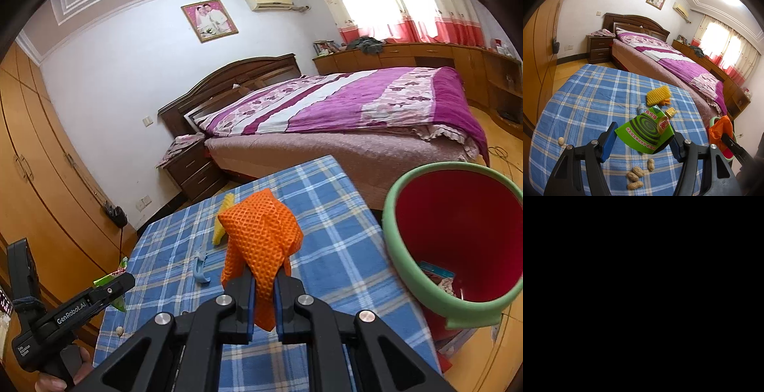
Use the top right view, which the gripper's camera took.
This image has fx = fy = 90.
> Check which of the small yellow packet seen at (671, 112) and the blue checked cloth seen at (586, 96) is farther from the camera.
small yellow packet
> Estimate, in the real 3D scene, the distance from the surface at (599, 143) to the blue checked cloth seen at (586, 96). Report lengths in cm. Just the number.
22.5
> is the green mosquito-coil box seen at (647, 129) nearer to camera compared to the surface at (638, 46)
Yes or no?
yes
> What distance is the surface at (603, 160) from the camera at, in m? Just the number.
0.061
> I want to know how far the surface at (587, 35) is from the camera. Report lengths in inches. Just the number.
43.9
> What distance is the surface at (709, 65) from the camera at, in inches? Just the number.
87.2
